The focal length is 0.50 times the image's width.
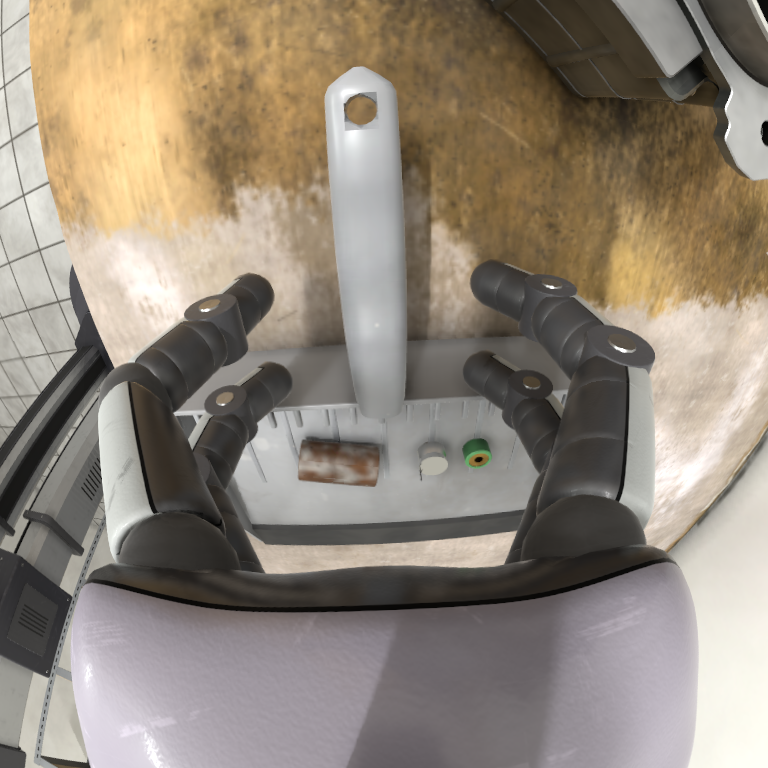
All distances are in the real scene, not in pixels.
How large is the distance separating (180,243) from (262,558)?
1.043 feet

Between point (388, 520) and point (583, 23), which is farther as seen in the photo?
point (388, 520)

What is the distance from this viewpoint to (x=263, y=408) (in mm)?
132

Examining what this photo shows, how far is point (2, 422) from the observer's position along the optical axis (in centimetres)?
131.3

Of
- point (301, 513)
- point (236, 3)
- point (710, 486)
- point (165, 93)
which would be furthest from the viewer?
point (710, 486)

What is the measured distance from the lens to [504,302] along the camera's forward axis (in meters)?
0.111

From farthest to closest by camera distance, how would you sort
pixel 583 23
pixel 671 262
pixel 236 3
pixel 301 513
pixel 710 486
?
pixel 710 486 → pixel 301 513 → pixel 671 262 → pixel 236 3 → pixel 583 23

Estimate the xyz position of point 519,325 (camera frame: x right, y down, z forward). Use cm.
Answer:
(4.2, -1.8, 11.1)

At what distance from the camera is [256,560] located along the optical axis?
0.083m

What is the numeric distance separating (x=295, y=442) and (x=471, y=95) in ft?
0.710

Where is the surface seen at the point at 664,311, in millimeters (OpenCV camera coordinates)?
(173, -45, 189)

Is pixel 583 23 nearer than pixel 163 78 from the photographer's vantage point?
Yes

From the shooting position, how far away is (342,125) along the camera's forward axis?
3.38 inches

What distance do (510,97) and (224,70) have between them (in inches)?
4.75

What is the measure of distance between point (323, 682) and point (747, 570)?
56.8 cm

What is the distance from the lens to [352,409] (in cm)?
16.4

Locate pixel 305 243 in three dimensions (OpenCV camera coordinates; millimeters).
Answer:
(-36, -64, 164)

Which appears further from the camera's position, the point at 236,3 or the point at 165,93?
the point at 165,93

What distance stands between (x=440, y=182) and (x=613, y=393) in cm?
12.7

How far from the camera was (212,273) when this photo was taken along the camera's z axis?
0.170m

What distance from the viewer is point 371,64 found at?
0.379ft

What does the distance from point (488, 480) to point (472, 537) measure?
0.097 metres

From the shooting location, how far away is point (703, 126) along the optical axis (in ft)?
0.383
